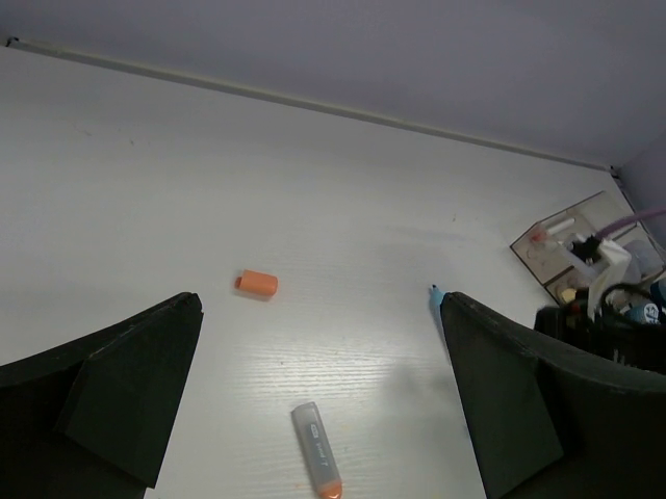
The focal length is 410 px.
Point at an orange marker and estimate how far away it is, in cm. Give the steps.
Position in the image: (313, 439)
Endpoints: (305, 456), (330, 448)
Size in the image = sqrt((330 - 305)^2 + (456 - 448)^2) = 26 px
Physical size ≈ 2.4 cm
Depth = focal length * physical size / size in the image = 410 * 2.4 / 26 = 37.8 cm
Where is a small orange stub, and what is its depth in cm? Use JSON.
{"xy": [255, 283], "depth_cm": 44.1}
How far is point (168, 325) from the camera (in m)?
0.123
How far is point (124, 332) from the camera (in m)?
0.103
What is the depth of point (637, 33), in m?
0.629
